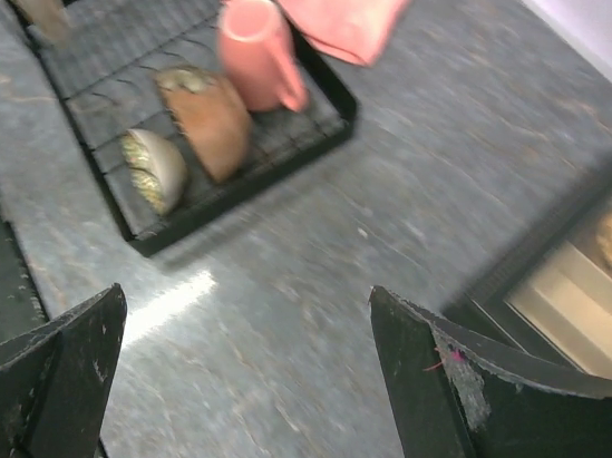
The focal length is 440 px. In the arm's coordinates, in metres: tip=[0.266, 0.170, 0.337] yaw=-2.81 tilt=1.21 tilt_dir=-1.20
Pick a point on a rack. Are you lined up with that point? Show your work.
Rack: at (244, 186)
Where the gripper would land if lowered straight down: (279, 361)
Error right in the picture ~ -0.029 m
Error up in the picture ~ 0.171 m
Picture right, in the arm's axes = (cos(yaw), sin(yaw)) = (cos(-2.81), sin(-2.81)) = (-0.946, -0.326)
Picture up, in the arm's axes = (-sin(yaw), cos(yaw)) = (0.326, -0.946)
Move = error right * picture right + error up * picture up = -0.029 * (-0.946, -0.326) + 0.171 * (0.326, -0.946) = (0.083, -0.152) m
Goal = tip + move = (0.266, 0.170) + (0.083, -0.152) = (0.349, 0.018) m
Distance to move = sqrt(0.083**2 + (-0.152)**2) = 0.173 m
Lined up (within 0.02 m)? 0.173 >= 0.02, so no
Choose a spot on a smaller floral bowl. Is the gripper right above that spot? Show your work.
Smaller floral bowl: at (153, 169)
Where the gripper would land if lowered straight down: (279, 361)
Error right in the picture ~ -0.122 m
Error up in the picture ~ 0.185 m
Picture right, in the arm's axes = (cos(yaw), sin(yaw)) = (cos(-2.81), sin(-2.81)) = (-0.946, -0.326)
Picture up, in the arm's axes = (-sin(yaw), cos(yaw)) = (0.326, -0.946)
Move = error right * picture right + error up * picture up = -0.122 * (-0.946, -0.326) + 0.185 * (0.326, -0.946) = (0.176, -0.135) m
Goal = tip + move = (0.266, 0.170) + (0.176, -0.135) = (0.442, 0.035) m
Distance to move = sqrt(0.176**2 + (-0.135)**2) = 0.222 m
Lined up (within 0.02 m)? 0.222 >= 0.02, so no
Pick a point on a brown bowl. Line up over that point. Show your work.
Brown bowl: at (211, 123)
Where the gripper would land if lowered straight down: (279, 361)
Error right in the picture ~ -0.054 m
Error up in the picture ~ 0.206 m
Picture right, in the arm's axes = (cos(yaw), sin(yaw)) = (cos(-2.81), sin(-2.81)) = (-0.946, -0.326)
Picture up, in the arm's axes = (-sin(yaw), cos(yaw)) = (0.326, -0.946)
Move = error right * picture right + error up * picture up = -0.054 * (-0.946, -0.326) + 0.206 * (0.326, -0.946) = (0.118, -0.177) m
Goal = tip + move = (0.266, 0.170) + (0.118, -0.177) = (0.384, -0.007) m
Distance to move = sqrt(0.118**2 + (-0.177)**2) = 0.213 m
Lined up before moving (within 0.02 m)? 0.213 >= 0.02, so no
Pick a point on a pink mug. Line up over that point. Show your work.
Pink mug: at (258, 49)
Where the gripper would land if lowered straight down: (279, 361)
Error right in the picture ~ -0.010 m
Error up in the picture ~ 0.291 m
Picture right, in the arm's axes = (cos(yaw), sin(yaw)) = (cos(-2.81), sin(-2.81)) = (-0.946, -0.326)
Picture up, in the arm's axes = (-sin(yaw), cos(yaw)) = (0.326, -0.946)
Move = error right * picture right + error up * picture up = -0.010 * (-0.946, -0.326) + 0.291 * (0.326, -0.946) = (0.104, -0.272) m
Goal = tip + move = (0.266, 0.170) + (0.104, -0.272) = (0.370, -0.102) m
Distance to move = sqrt(0.104**2 + (-0.272)**2) = 0.291 m
Lined up before moving (within 0.02 m)? 0.291 >= 0.02, so no
